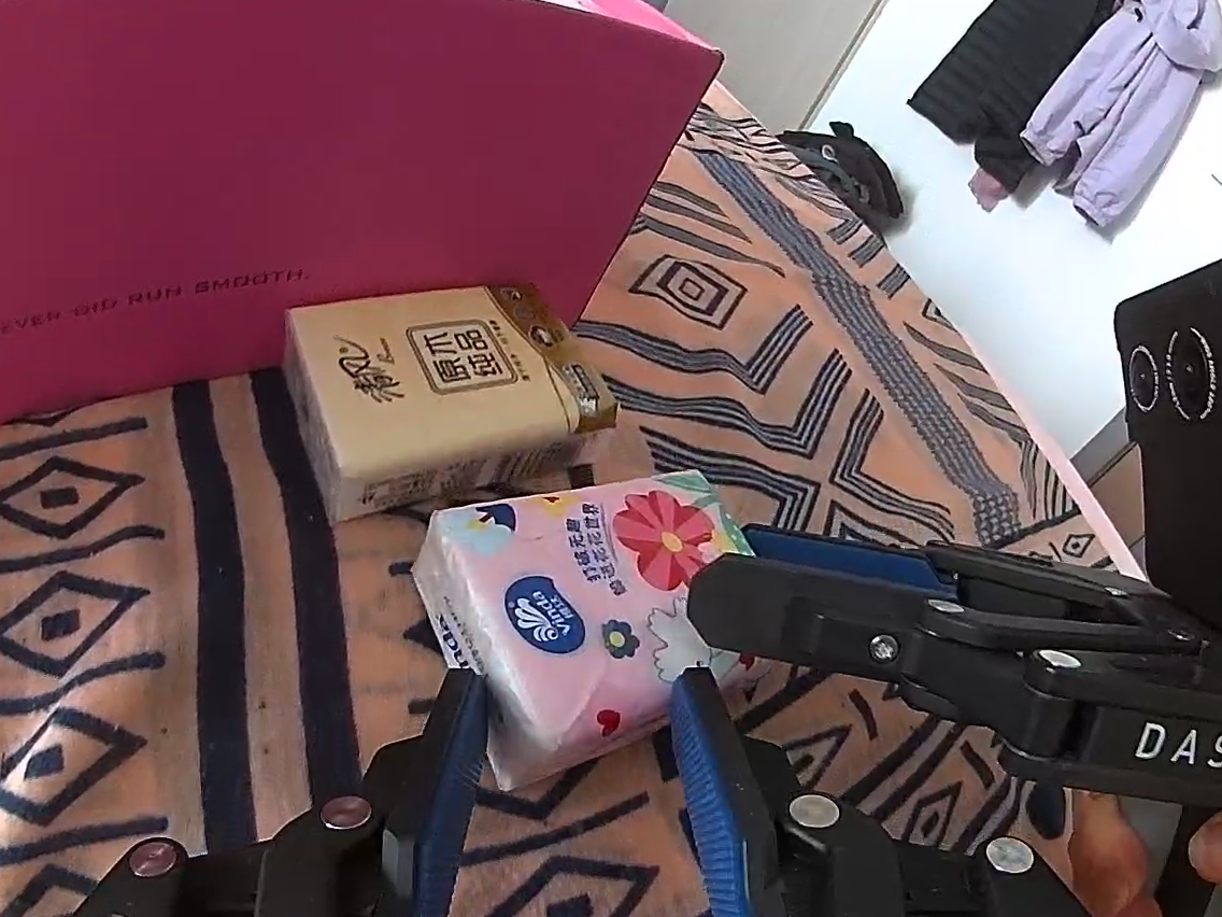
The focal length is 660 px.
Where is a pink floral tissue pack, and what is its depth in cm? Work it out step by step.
Position in the image: (558, 598)
Endpoints: (553, 494), (649, 730)
Apparent size = sqrt((649 - 553)^2 + (730 - 494)^2) = 255 px
Real size: about 5.1 cm
Distance = focal length * real size / apparent size = 660 * 5.1 / 255 = 13.2 cm
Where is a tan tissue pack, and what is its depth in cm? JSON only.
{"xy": [427, 395], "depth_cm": 14.4}
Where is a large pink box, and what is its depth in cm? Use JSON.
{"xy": [200, 195], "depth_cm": 10.7}
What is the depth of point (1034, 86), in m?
0.921
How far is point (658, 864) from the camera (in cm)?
12.8
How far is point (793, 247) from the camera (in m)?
0.343
